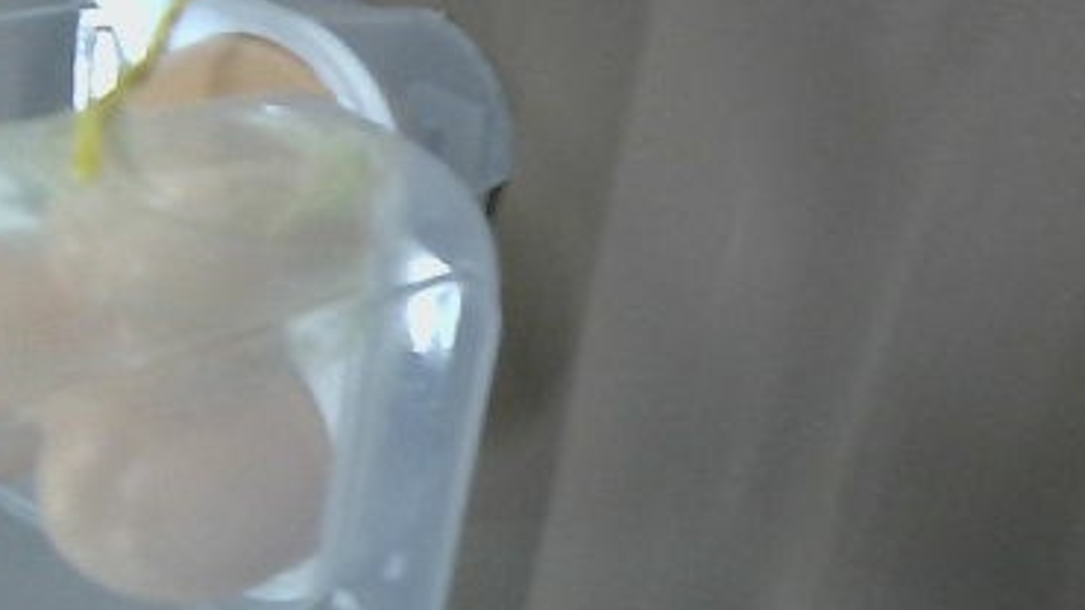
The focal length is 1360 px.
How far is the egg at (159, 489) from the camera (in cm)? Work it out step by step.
True span ~ 4.1 cm
Opposite edges: (43, 511), (328, 459)
Span in the image = sqrt((328 - 43)**2 + (511 - 459)**2) = 290 px
Distance = focal length * true span / span in the image = 1360 * 4.1 / 290 = 19.2 cm
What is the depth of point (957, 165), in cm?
19.0
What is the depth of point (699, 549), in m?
0.224
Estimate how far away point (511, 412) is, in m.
0.233
